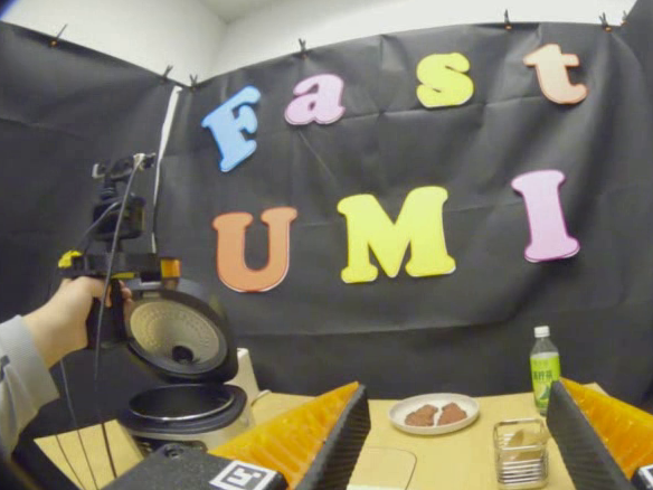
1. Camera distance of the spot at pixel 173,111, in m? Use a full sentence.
From the viewpoint of this photo, the spot at pixel 173,111 is 1.400m away.
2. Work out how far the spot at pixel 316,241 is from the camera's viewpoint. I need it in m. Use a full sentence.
The distance between the lens and the spot at pixel 316,241 is 1.151m.
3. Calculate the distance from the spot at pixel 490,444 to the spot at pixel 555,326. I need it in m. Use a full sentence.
A straight line from the spot at pixel 490,444 to the spot at pixel 555,326 would be 0.509m long.
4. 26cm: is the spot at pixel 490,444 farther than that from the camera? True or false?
true
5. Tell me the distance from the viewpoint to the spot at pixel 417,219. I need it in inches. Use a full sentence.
In this image, the depth of the spot at pixel 417,219 is roughly 41.0in.
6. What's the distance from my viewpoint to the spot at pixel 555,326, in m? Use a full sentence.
The range from the camera to the spot at pixel 555,326 is 0.816m.
